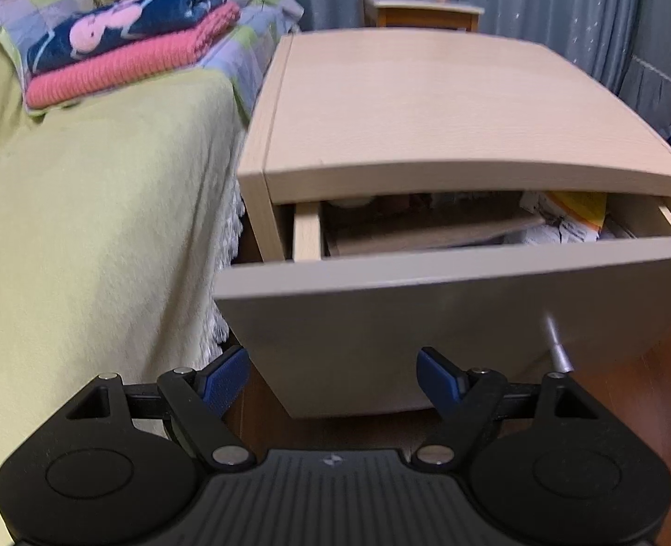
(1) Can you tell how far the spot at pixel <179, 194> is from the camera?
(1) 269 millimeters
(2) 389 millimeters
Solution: (2) 389 millimeters
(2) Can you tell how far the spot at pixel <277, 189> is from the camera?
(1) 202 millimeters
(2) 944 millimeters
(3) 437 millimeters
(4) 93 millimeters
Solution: (1) 202 millimeters
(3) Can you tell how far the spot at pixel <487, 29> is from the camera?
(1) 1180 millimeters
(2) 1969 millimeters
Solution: (1) 1180 millimeters
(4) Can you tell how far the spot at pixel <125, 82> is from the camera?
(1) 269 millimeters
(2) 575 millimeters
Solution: (2) 575 millimeters
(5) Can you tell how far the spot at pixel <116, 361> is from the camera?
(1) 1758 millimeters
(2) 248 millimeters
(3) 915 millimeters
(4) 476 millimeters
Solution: (2) 248 millimeters
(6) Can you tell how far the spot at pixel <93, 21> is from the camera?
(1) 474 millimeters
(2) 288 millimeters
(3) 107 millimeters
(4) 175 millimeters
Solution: (1) 474 millimeters
